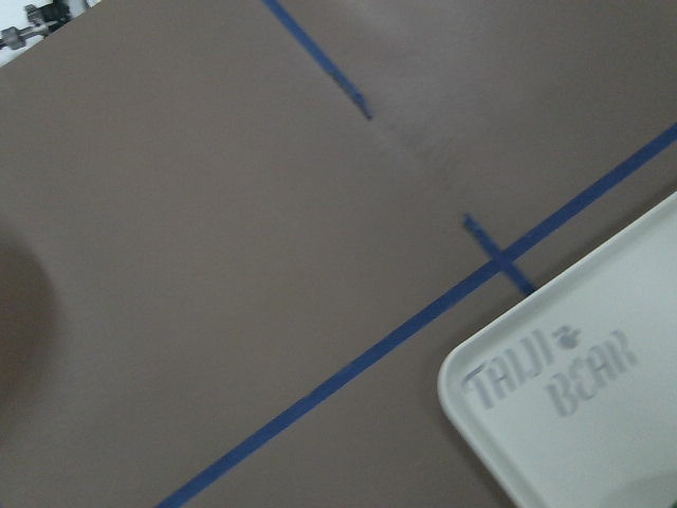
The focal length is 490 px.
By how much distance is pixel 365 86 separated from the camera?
39.2 cm

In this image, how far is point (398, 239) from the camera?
357 mm

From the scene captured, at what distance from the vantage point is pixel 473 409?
0.318 m

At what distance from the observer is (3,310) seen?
1.255 feet

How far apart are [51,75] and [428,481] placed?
0.451m

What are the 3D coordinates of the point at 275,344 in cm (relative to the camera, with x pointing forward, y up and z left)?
(34.9, -6.2, 4.5)

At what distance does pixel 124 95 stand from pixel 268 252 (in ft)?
0.633

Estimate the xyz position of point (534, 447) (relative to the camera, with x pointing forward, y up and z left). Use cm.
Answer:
(31.0, -12.0, -12.3)

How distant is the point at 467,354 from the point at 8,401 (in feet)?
1.100

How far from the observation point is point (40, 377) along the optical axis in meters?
0.366

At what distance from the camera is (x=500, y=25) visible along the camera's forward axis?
0.390m

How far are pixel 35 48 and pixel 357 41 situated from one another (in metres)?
0.293

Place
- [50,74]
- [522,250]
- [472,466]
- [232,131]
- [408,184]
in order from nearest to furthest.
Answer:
1. [472,466]
2. [522,250]
3. [408,184]
4. [232,131]
5. [50,74]

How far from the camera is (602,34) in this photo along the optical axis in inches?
14.88

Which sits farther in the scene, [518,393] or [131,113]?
[131,113]

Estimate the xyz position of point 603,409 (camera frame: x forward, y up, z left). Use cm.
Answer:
(31.0, -9.6, -16.7)

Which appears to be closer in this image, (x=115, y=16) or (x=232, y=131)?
(x=232, y=131)

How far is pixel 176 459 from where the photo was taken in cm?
33.8

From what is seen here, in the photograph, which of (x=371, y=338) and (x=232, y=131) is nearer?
(x=371, y=338)

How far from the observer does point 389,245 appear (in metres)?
0.357

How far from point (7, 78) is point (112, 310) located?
0.806ft

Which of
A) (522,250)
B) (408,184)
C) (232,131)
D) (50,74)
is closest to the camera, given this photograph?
(522,250)

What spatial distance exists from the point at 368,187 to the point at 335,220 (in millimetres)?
35
